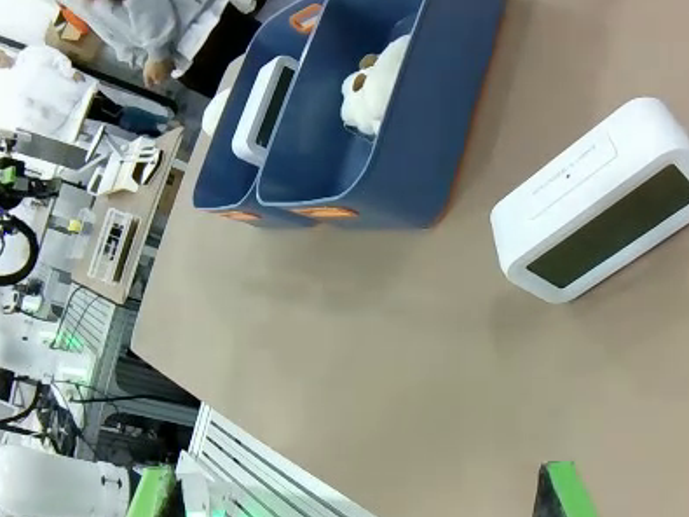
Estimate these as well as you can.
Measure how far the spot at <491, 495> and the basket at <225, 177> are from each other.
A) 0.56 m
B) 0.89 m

A)

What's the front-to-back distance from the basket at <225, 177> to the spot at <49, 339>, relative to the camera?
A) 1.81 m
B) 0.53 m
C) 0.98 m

A)

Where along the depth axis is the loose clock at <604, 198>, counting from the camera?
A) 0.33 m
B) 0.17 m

A)

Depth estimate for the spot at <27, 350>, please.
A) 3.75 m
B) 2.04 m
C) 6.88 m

B)

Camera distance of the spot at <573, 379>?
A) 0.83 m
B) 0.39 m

B)

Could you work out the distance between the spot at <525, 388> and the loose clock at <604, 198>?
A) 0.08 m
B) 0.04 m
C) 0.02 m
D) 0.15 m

D)

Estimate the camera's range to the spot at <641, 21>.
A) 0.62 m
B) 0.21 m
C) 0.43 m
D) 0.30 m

C)

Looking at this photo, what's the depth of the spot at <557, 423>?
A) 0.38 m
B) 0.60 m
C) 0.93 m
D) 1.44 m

A)

